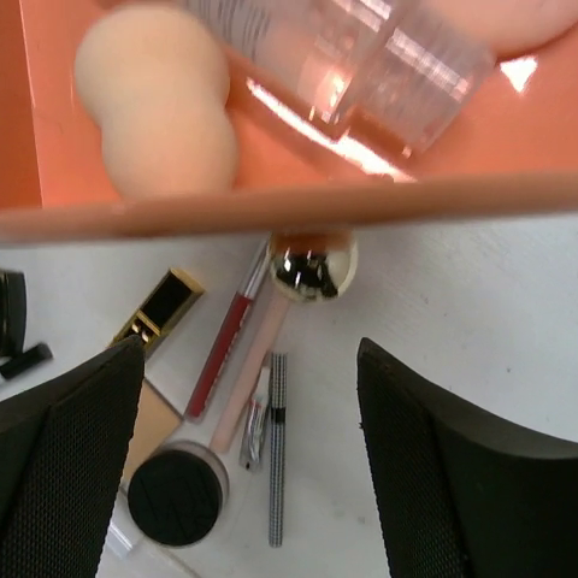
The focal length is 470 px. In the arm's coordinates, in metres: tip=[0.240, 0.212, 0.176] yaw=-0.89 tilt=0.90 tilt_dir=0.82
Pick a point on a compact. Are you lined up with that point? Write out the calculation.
Compact: pixel (178, 490)
Going straight down, the gripper lands at: (303, 322)
Offset right in the image ≈ -0.077 m
Offset up in the image ≈ -0.108 m
Image right, in the arm's axes = (cos(yaw), sin(yaw)) = (cos(-0.89), sin(-0.89)) = (0.629, -0.777)
Image up, in the arm's axes = (-sin(yaw), cos(yaw)) = (0.777, 0.629)
Move = offset right × image right + offset up × image up = -0.077 × (0.629, -0.777) + (-0.108) × (0.777, 0.629) = (-0.132, -0.008) m
Target = tip + move = (0.240, 0.212) + (-0.132, -0.008) = (0.108, 0.204) m
Length of the move = √((-0.132)² + (-0.008)²) = 0.132 m
Lined up (within 0.02 m)? 0.132 ≥ 0.02, so no
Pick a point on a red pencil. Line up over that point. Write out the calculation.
Red pencil: pixel (240, 306)
Going straight down, the gripper lands at: (303, 322)
Offset right in the image ≈ -0.039 m
Offset up in the image ≈ 0.010 m
Image right, in the arm's axes = (cos(yaw), sin(yaw)) = (cos(-0.89), sin(-0.89)) = (0.629, -0.777)
Image up, in the arm's axes = (-sin(yaw), cos(yaw)) = (0.777, 0.629)
Move = offset right × image right + offset up × image up = -0.039 × (0.629, -0.777) + 0.010 × (0.777, 0.629) = (-0.017, 0.037) m
Target = tip + move = (0.240, 0.212) + (-0.017, 0.037) = (0.223, 0.249) m
Length of the move = √((-0.017)² + 0.037²) = 0.041 m
Lined up before the move (within 0.02 m)? 0.041 ≥ 0.02, so no
